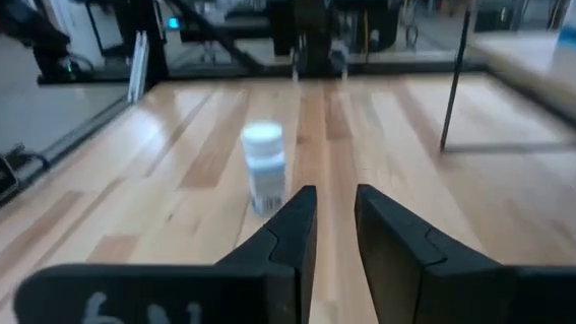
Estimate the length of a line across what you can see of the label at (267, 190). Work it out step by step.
True size ≈ 3.2 cm
Edges: (251, 192), (284, 189)
Size in pixels = √((284 − 251)² + (192 − 189)²) = 33 px
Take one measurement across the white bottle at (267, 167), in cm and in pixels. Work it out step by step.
True size ≈ 3.4 cm
Edges: (248, 170), (284, 165)
Size in pixels = √((284 − 248)² + (170 − 165)²) = 36 px
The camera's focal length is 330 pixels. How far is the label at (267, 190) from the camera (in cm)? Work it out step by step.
Depth = focal length × true size / size in pixels = 330 × 3.2 / 33 = 32.0 cm
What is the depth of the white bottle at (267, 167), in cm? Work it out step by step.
Depth = focal length × true size / size in pixels = 330 × 3.4 / 36 = 31.2 cm
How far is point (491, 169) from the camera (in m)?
0.40
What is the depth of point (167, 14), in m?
0.73
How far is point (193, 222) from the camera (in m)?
0.33
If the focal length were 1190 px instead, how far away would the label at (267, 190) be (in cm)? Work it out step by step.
Depth = focal length × true size / size in pixels = 1190 × 3.2 / 33 = 115.4 cm
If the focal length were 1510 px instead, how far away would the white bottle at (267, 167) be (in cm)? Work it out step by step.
Depth = focal length × true size / size in pixels = 1510 × 3.4 / 36 = 142.6 cm
